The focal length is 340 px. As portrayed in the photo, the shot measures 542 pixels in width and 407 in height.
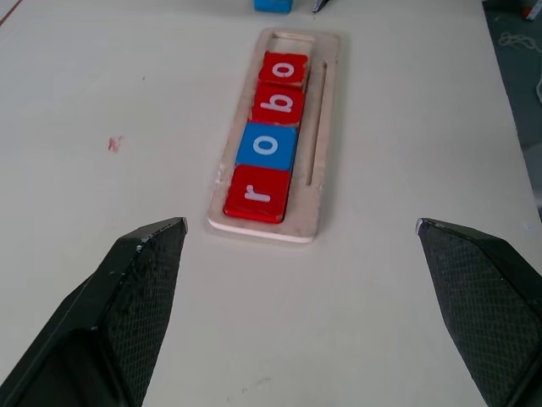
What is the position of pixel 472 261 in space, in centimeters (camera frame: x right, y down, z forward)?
(4.6, 1.3, 7.5)

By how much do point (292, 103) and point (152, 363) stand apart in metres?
0.17

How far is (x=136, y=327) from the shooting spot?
0.07m

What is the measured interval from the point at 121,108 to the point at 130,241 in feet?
0.55

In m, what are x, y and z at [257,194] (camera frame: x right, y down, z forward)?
(-0.008, -0.005, 0.178)

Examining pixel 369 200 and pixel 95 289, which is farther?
pixel 369 200

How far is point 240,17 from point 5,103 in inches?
6.86

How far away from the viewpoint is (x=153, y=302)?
0.247ft

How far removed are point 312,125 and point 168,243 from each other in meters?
0.15

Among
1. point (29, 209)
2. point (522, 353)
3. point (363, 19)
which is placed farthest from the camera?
point (363, 19)

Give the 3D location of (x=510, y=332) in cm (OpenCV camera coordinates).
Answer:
(4.6, 2.5, 6.4)

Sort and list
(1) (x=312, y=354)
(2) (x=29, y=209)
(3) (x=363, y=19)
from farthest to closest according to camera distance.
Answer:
(3) (x=363, y=19)
(2) (x=29, y=209)
(1) (x=312, y=354)

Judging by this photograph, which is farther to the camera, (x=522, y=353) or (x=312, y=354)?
(x=312, y=354)

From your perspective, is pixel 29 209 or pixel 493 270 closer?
pixel 493 270

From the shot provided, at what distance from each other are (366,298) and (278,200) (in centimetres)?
6.5

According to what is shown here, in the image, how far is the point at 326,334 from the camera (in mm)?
153

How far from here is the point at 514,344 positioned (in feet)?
0.21

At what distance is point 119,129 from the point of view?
8.03 inches

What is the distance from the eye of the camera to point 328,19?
262 millimetres

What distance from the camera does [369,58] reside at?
24.2 cm

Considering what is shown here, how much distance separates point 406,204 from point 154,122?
159mm

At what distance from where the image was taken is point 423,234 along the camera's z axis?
3.81 inches

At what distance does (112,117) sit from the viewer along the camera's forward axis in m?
0.21
